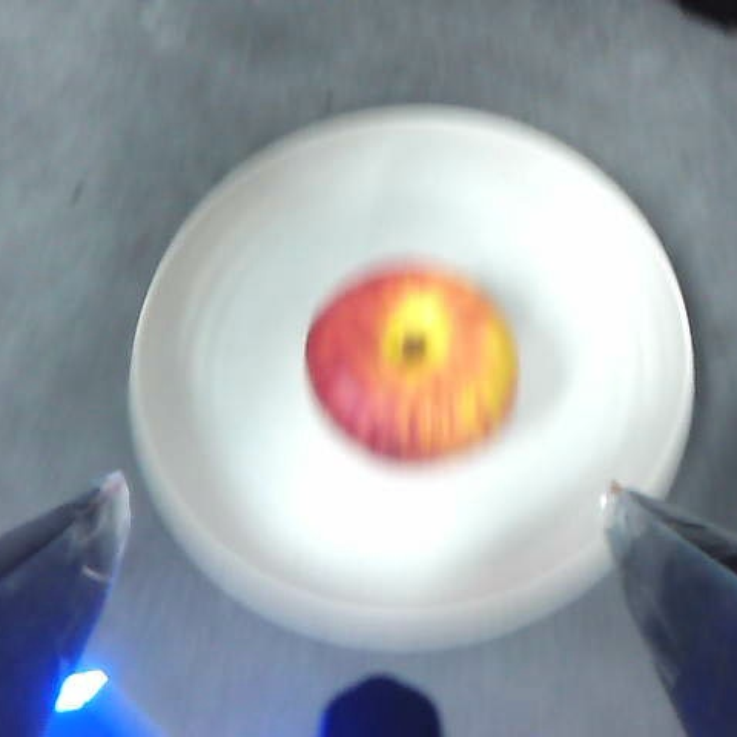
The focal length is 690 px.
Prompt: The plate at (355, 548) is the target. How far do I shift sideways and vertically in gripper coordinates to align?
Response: left by 0.005 m and down by 0.083 m

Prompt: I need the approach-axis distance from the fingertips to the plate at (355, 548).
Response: about 0.099 m

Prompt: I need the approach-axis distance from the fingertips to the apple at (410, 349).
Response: about 0.076 m

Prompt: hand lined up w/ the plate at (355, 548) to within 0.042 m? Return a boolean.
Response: false

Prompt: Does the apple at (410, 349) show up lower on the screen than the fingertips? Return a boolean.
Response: false

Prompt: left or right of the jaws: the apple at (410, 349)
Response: right

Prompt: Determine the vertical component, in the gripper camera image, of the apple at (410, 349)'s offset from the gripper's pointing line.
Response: up by 0.004 m

